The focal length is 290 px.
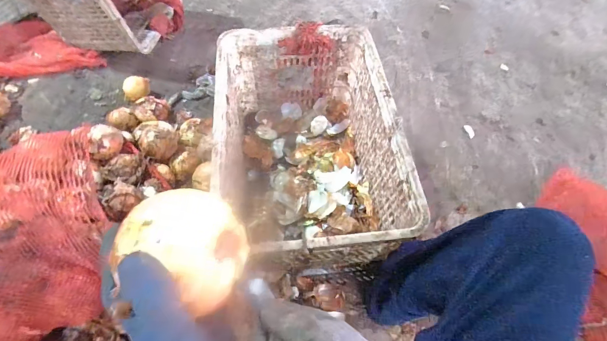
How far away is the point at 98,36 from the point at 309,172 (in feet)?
2.660

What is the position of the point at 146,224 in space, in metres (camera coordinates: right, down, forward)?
(-0.116, 0.040, 0.218)

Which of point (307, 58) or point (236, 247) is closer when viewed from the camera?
point (236, 247)

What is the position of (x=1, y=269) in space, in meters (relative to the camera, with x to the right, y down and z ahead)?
(-0.457, 0.150, 0.446)

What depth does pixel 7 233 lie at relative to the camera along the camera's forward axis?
45.7 centimetres

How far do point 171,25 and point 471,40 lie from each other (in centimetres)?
107.9

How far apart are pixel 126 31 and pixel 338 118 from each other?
700 mm

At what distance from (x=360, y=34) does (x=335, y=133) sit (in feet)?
0.903

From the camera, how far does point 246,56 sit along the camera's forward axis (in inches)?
28.74

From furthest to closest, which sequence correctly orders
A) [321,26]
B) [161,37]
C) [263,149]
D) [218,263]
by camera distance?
[161,37] → [263,149] → [321,26] → [218,263]

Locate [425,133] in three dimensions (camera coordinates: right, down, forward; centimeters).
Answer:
(37.6, -11.4, 90.6)

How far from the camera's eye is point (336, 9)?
1157mm

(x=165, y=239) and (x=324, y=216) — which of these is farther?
(x=324, y=216)

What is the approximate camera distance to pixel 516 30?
122.2cm

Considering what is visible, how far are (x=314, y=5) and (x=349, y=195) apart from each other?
2.767 feet

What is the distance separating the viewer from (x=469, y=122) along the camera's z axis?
89.1 centimetres

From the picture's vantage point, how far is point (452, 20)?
111.8 cm

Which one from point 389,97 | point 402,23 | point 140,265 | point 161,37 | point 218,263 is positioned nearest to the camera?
point 140,265

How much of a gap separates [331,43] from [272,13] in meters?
0.566

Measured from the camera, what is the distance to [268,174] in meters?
0.794

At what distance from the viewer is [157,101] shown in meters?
0.858

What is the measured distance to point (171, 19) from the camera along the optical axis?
104.0 cm

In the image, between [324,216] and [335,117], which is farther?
[335,117]
